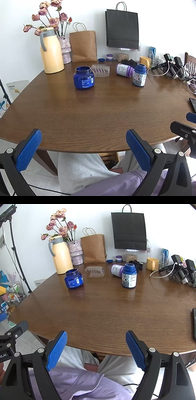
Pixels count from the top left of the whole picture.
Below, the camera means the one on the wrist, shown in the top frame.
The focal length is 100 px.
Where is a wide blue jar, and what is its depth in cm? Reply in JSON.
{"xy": [84, 78], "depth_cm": 38.2}
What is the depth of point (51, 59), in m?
0.566
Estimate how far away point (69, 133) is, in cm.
24.9
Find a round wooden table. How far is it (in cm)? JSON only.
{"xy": [100, 114], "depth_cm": 29.8}
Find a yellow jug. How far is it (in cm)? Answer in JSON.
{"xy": [51, 51], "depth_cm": 53.9}
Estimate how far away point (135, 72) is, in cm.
38.7
